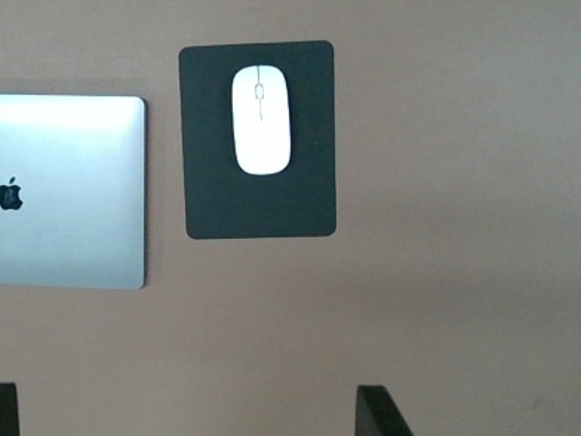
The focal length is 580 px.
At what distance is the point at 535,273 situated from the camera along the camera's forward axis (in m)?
0.660

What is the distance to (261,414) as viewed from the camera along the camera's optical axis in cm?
66.8

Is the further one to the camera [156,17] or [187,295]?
[187,295]

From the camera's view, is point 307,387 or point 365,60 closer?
point 365,60

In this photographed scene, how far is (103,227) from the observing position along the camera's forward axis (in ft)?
2.011

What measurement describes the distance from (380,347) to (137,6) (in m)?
0.458

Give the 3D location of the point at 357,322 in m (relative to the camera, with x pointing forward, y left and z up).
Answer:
(0.657, -0.073, -0.116)

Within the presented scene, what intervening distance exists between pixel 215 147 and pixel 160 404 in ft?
0.994

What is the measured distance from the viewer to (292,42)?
60.3cm

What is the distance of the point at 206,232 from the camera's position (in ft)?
2.068

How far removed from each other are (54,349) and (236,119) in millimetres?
337

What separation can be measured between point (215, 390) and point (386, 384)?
0.634 ft

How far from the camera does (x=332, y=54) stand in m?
0.608

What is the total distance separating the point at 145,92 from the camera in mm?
601

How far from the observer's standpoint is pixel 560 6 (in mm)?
616

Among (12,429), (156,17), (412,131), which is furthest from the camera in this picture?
(412,131)

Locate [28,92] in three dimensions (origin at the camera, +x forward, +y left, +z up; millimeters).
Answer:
(592, 284, 136)

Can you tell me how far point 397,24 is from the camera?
1.994 feet

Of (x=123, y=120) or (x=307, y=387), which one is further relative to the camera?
(x=307, y=387)

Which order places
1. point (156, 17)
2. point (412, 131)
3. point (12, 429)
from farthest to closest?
1. point (412, 131)
2. point (156, 17)
3. point (12, 429)

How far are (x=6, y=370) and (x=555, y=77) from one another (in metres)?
0.687

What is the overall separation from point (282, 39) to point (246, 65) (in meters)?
0.046

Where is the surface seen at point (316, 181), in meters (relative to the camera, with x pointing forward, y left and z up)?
(0.628, -0.027, 0.040)
